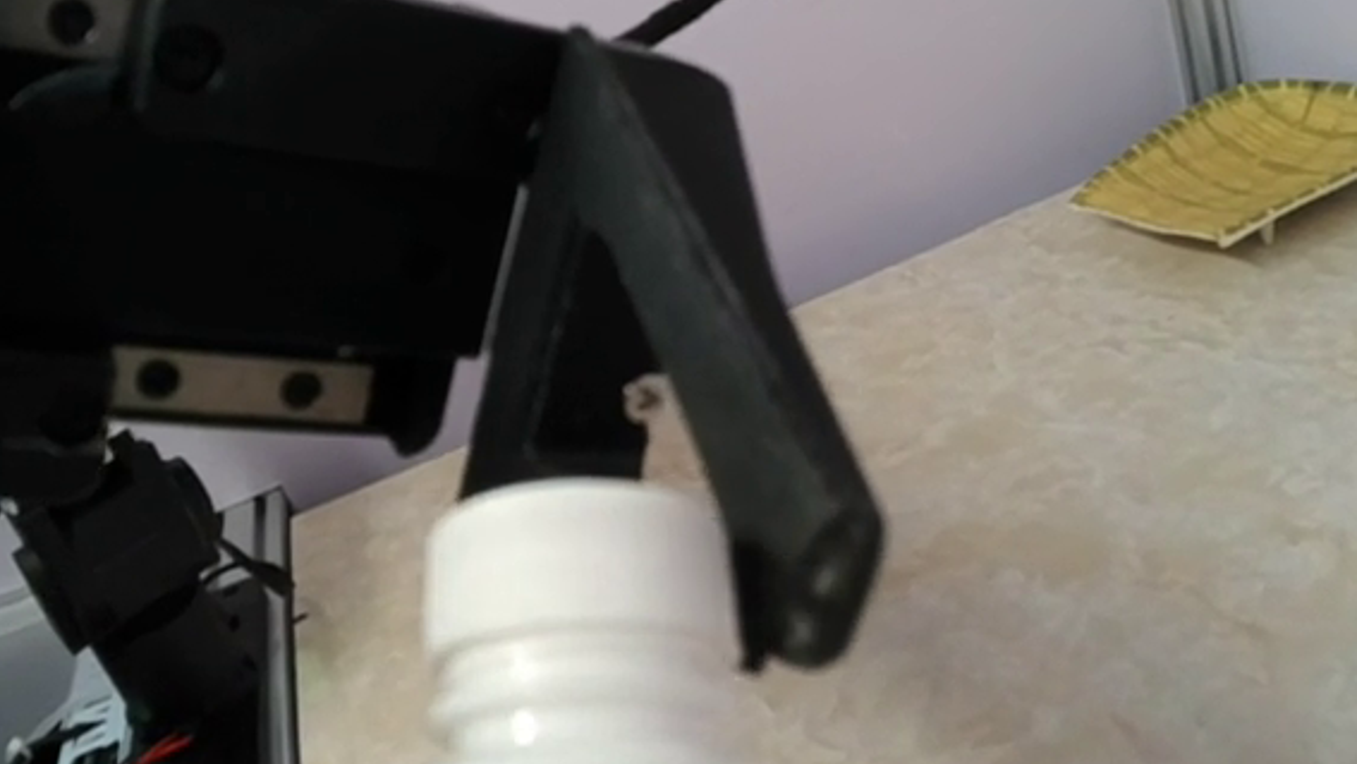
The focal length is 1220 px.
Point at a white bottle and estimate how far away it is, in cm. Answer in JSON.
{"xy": [582, 645], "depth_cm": 8.5}
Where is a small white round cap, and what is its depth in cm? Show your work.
Location: (546, 554)
Edges: (428, 570), (729, 563)
Size in pixels = √((729 − 428)² + (570 − 563)²) = 301 px
Physical size ≈ 2.4 cm
Depth = focal length × physical size / size in pixels = 1220 × 2.4 / 301 = 9.7 cm
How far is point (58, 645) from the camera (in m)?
0.67
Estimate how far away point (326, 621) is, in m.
0.61
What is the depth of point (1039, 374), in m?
0.61
